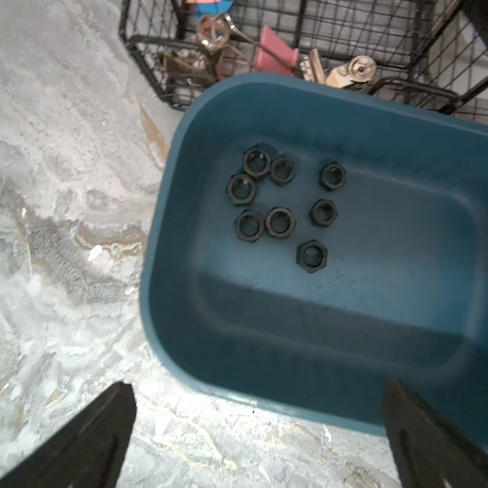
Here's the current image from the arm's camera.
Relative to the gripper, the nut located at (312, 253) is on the right.
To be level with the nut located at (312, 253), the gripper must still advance 4.7 in.
